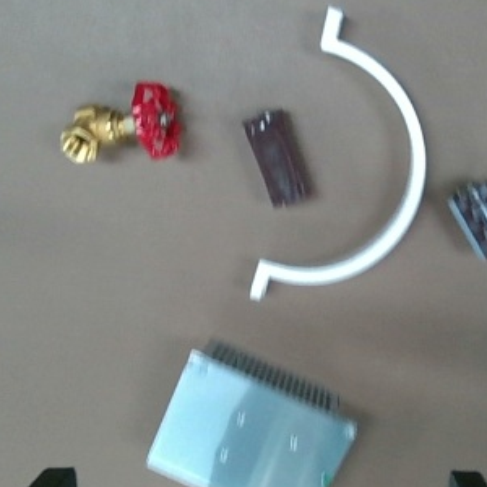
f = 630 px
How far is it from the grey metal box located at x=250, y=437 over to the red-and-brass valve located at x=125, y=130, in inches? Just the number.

9.1

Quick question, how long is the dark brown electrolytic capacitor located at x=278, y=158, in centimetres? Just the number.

6.5

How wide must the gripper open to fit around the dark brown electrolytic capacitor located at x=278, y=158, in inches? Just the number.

1.2

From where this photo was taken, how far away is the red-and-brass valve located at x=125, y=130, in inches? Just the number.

16.4

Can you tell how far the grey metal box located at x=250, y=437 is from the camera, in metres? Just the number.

0.456

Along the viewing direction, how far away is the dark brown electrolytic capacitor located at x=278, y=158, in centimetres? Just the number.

42.9

